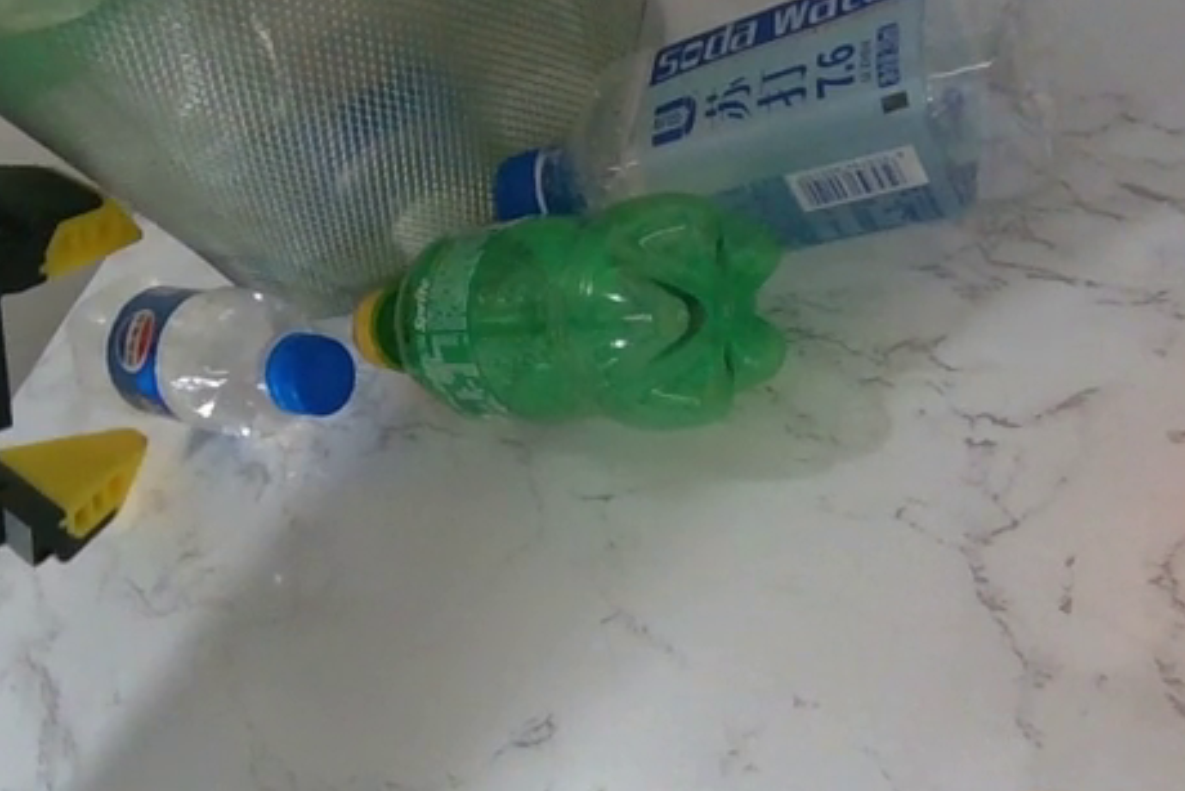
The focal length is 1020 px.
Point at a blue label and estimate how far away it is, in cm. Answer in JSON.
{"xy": [140, 323], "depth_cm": 41.1}
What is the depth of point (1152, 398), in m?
0.22
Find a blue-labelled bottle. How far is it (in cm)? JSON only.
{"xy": [874, 104], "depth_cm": 24.2}
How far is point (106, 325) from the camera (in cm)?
58.1
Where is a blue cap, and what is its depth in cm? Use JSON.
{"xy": [312, 367], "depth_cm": 36.7}
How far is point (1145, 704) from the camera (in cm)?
19.3
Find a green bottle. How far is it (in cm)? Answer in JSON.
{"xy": [616, 315], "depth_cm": 25.3}
